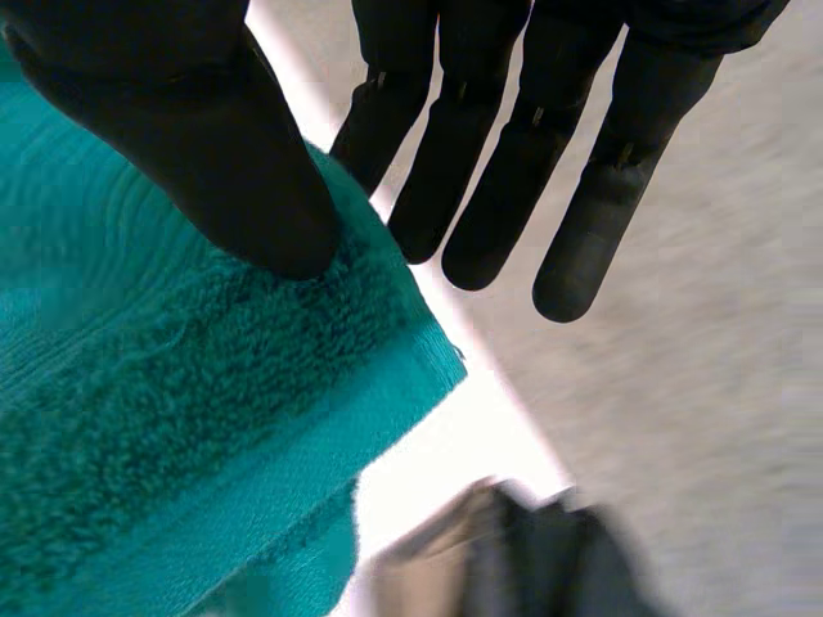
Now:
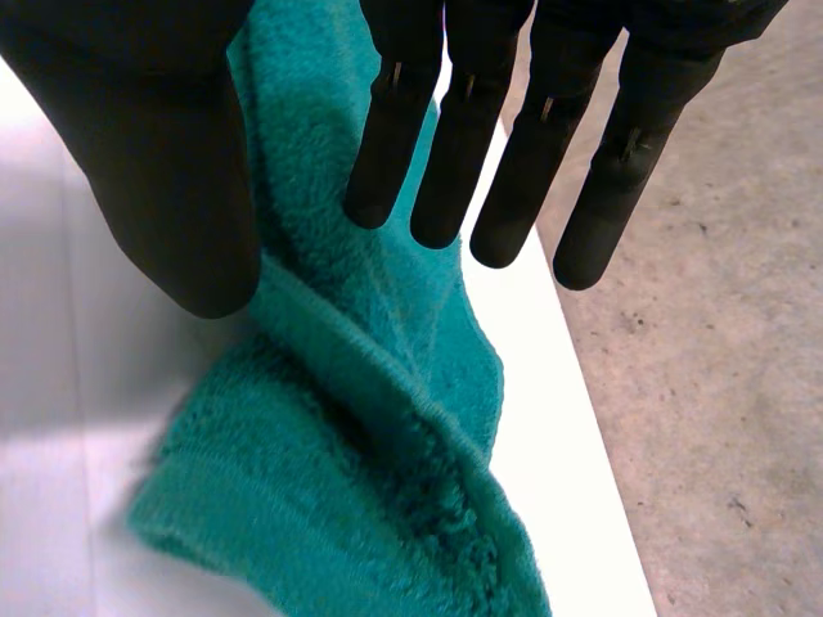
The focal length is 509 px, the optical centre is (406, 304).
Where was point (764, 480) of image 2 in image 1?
[588, 322]
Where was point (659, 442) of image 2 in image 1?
[506, 320]
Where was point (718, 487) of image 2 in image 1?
[558, 340]
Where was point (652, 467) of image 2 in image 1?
[507, 342]
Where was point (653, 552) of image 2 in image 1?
[527, 409]
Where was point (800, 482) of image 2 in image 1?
[613, 314]
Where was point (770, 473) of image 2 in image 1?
[592, 315]
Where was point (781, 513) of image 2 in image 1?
[606, 344]
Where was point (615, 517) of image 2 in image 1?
[487, 393]
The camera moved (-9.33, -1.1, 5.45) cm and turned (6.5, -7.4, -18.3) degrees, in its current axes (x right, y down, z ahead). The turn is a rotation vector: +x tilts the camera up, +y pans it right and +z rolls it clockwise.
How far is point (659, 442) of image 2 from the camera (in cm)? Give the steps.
Same point in image 1: (506, 320)
Lens distortion: small
Without the rotation = (506, 320) rotated by (-6.5, 7.4, 18.3) degrees = (557, 422)
Disparity in x = 557 - 659 = -102 px
Pixels from centre = 557 - 406 = 151 px
Depth = (focal length × move right - pixels from centre × move ahead) / disparity = (509 × (-9.33) - 151 × 5.45) / (-102) = (-4748.97 - 822.95) / (-102) = -5571.92 / (-102) = 54.6 cm
